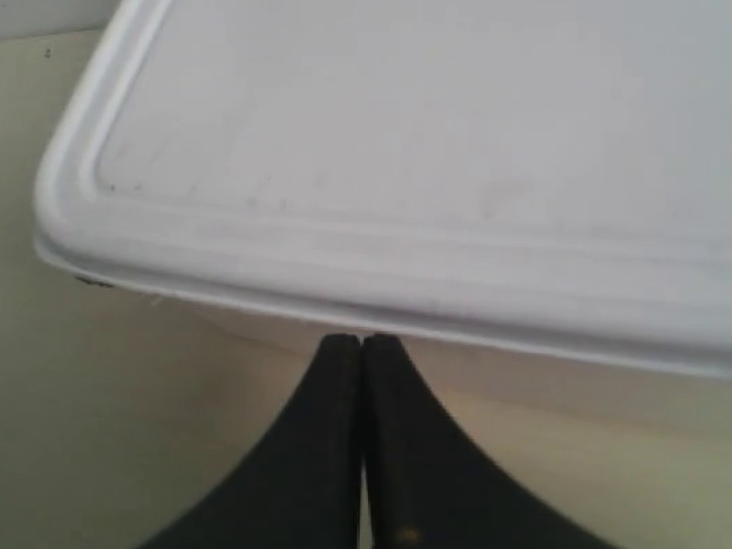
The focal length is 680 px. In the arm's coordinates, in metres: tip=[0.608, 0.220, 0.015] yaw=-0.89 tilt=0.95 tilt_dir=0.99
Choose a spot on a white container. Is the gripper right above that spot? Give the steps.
White container: pixel (492, 117)
Going straight down, the gripper lands at: (363, 384)
Error right in the picture ≈ 0.028 m
Error up in the picture ≈ 0.049 m
Picture right, in the arm's axes = (cos(yaw), sin(yaw)) = (cos(-0.89), sin(-0.89)) = (0.629, -0.777)
Picture up, in the arm's axes = (-sin(yaw), cos(yaw)) = (0.777, 0.629)
Move = error right × picture right + error up × picture up = 0.028 × (0.629, -0.777) + 0.049 × (0.777, 0.629) = (0.056, 0.009) m
Target = tip + move = (0.608, 0.220) + (0.056, 0.009) = (0.664, 0.229) m
Distance to move = √(0.056² + 0.009²) = 0.057 m
Lined up (within 0.02 m)? 0.057 ≥ 0.02, so no
